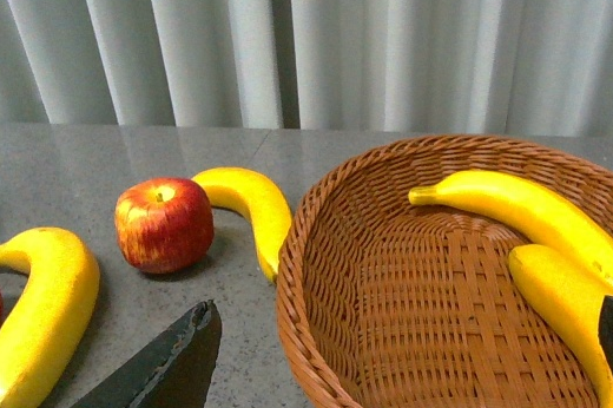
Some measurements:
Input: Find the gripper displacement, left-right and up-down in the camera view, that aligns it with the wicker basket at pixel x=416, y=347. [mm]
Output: 27 mm to the right, 146 mm down
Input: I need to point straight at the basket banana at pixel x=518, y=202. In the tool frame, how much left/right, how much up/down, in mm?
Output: 117 mm to the right, 114 mm down
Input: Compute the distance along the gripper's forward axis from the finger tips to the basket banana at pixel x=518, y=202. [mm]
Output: approximately 247 mm
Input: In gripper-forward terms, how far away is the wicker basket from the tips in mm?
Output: approximately 126 mm
